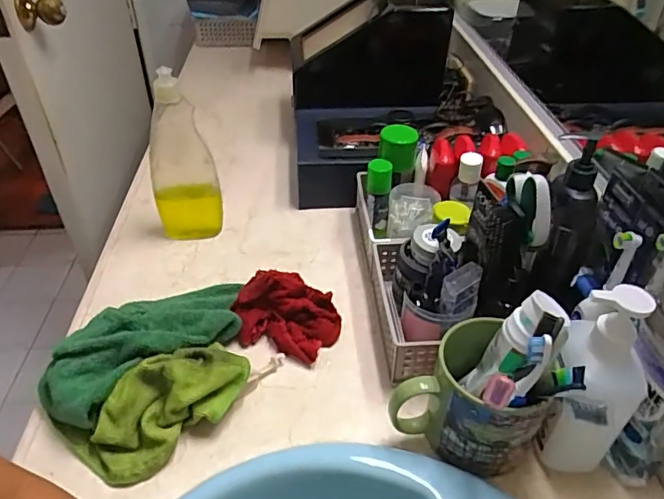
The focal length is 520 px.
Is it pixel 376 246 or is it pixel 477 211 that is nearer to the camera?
pixel 477 211

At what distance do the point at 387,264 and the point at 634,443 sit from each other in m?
0.326

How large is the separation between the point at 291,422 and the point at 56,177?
0.845 meters

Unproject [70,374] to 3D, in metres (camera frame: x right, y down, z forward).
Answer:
(-0.258, 0.124, 0.510)

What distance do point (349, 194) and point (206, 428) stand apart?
0.423 metres

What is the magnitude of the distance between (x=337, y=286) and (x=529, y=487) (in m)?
0.321

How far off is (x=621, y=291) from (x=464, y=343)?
145mm

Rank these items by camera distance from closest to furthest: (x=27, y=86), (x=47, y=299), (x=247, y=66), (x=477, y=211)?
(x=477, y=211)
(x=27, y=86)
(x=247, y=66)
(x=47, y=299)

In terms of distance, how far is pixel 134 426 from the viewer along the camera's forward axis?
48.7 centimetres

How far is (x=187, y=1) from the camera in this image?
1.501m

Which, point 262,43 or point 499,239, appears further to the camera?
point 262,43

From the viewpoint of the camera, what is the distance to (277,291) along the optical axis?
60.1cm

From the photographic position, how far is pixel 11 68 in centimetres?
99.1

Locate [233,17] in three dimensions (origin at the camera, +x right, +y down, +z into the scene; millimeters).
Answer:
(-273, -642, 1431)

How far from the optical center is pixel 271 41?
126.9cm

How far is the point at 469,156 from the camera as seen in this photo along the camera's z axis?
0.673 meters

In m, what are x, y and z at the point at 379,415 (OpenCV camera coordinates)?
(0.050, 0.172, 0.535)

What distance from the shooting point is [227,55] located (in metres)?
1.504

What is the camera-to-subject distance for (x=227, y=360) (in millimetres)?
518

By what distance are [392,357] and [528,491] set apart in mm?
178

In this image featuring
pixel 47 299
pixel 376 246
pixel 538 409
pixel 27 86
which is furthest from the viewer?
pixel 47 299

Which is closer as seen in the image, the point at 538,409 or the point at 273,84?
the point at 538,409

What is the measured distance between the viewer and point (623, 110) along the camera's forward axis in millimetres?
960
